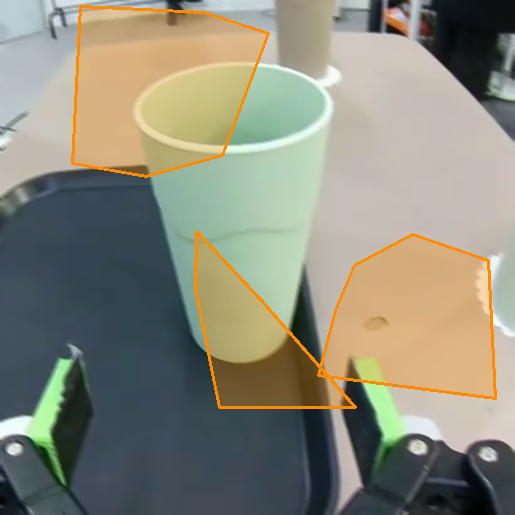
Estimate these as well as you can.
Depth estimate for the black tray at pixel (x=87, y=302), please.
~0.331m.

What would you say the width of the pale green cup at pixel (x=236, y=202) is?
~0.074m.

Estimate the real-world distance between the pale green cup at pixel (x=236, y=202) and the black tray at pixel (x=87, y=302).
~0.184m.

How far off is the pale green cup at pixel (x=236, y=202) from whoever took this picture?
~0.187m.

